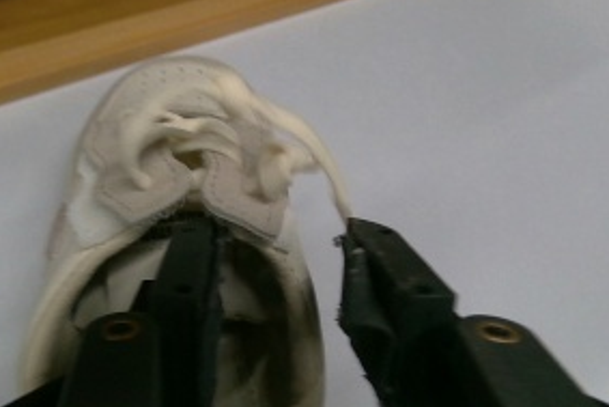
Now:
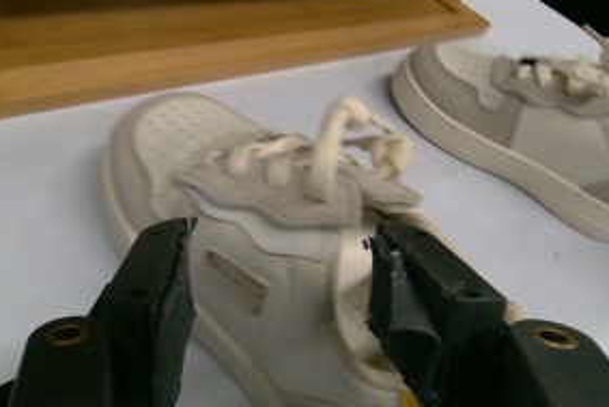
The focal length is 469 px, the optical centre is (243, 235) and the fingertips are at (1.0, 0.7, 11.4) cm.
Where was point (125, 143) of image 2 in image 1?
[90, 128]
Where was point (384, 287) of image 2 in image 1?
[348, 283]
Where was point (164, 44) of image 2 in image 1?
[156, 4]
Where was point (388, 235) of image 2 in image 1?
[355, 233]
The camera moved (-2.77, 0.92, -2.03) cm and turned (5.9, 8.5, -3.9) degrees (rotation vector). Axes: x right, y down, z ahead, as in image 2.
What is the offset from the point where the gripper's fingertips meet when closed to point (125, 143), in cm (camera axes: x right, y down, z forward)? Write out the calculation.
Match in image 1: (90, 128)
Lens distortion: small
Corrected for the turn = (90, 128) rotated by (-5.9, -8.5, 3.9) degrees = (19, 160)
Disparity in x = 19 - 125 = -106 px
Pixels from centre = 19 - 243 = -224 px
Depth = (focal length · move right - pixels from centre · move ahead) / disparity = (469 · (-2.77) - (-224) · (-2.03)) / (-106) = (-1299.13 - 454.72) / (-106) = -1753.85 / (-106) = 16.5 cm
Right of the camera = (x - centre x) · depth / focal length = (125 - 243) · 16.5 / 469 = -4.2 cm
Down from the camera = (y - centre y) · depth / focal length = (143 - 235) · 16.5 / 469 = -3.2 cm
From the fingertips = (right, down, depth) - fingertips = (-4.2, -3.2, 16.5) - (1.0, 0.7, 11.4) = (-5.2, -3.9, 5.1) cm
Would closing now pinch that exact spot? no
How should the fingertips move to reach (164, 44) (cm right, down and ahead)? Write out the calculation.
Match in image 1: (156, 4)
Lens distortion: small
Corrected for the turn = (156, 4) rotated by (-5.9, -8.5, 3.9) degrees = (102, 47)
Disparity in x = 102 - 164 = -62 px
Pixels from centre = 102 - 243 = -141 px
Depth = (focal length · move right - pixels from centre · move ahead) / disparity = (469 · (-2.77) - (-141) · (-2.03)) / (-62) = (-1299.13 - 286.23) / (-62) = -1585.36 / (-62) = 25.6 cm
Right of the camera = (x - centre x) · depth / focal length = (164 - 243) · 25.6 / 469 = -4.3 cm
Down from the camera = (y - centre y) · depth / focal length = (44 - 235) · 25.6 / 469 = -10.4 cm
From the fingertips = (right, down, depth) - fingertips = (-4.3, -10.4, 25.6) - (1.0, 0.7, 11.4) = (-5.3, -11.1, 14.2) cm
Would closing now pinch that exact spot? no
